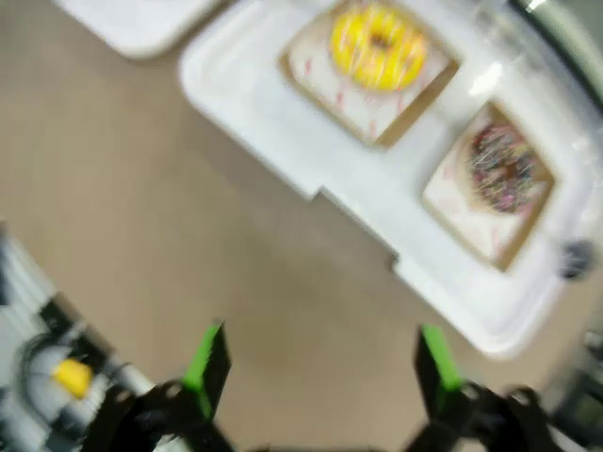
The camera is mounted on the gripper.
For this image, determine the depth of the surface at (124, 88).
0.304 meters

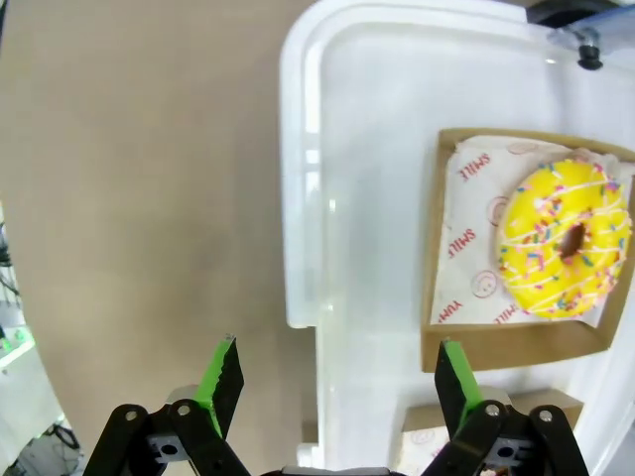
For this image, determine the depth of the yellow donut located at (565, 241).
0.177 meters

